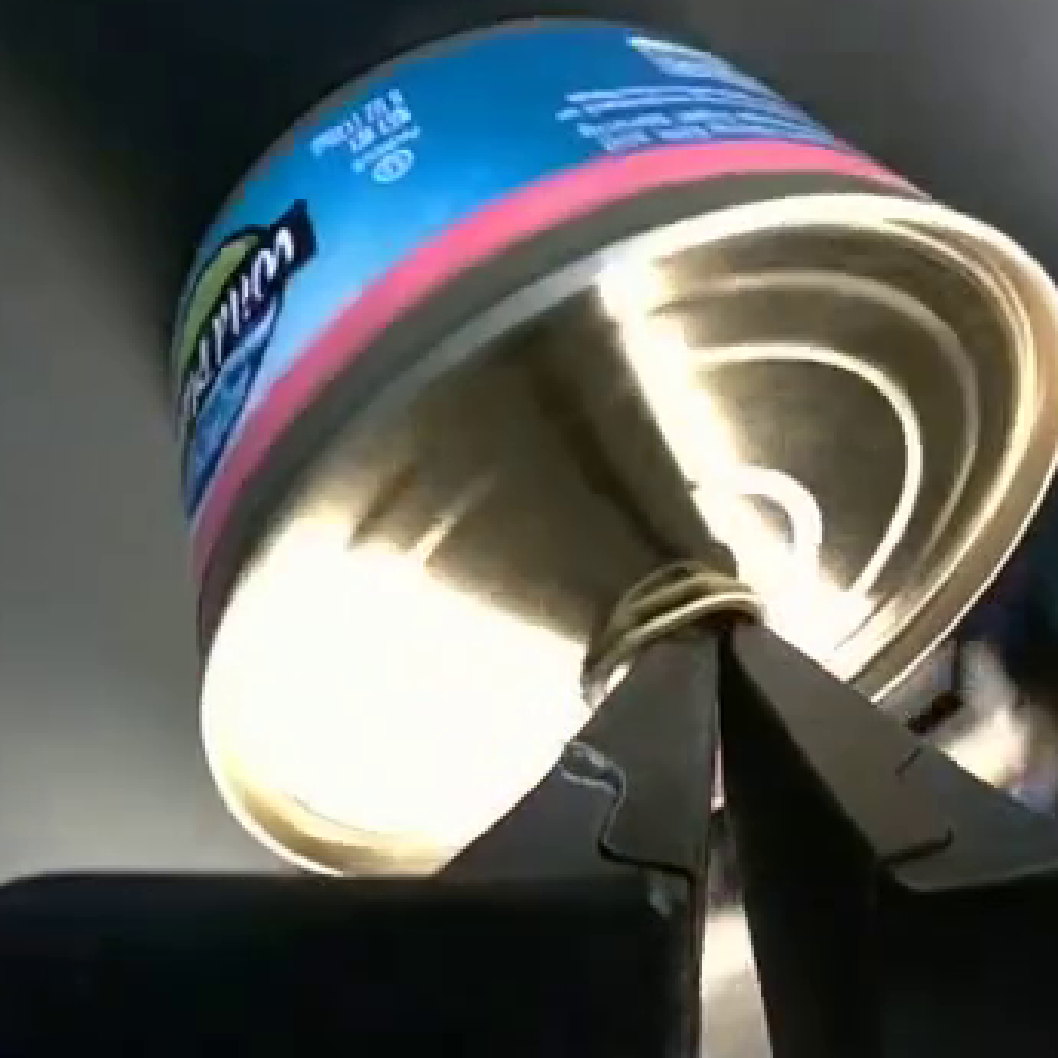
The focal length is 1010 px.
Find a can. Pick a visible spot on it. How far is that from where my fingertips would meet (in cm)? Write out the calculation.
Where the fingertips would meet: at (731, 673), depth ≈ 10.9 cm
Can: at (599, 338), depth ≈ 8.4 cm
Ahead = object depth − fingertip depth = 8.4 − 10.9 = -2.5 cm
Right of the fingertips ≈ -1.3 cm
Down from the fingertips ≈ -3.2 cm
Distance = √(ahead² + right² + down²) = √((-2.5)² + (-1.3)² + (-3.2)²) = 4.3 cm
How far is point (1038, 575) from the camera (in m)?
0.205
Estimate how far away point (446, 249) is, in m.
0.083
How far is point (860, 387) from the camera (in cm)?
10.4
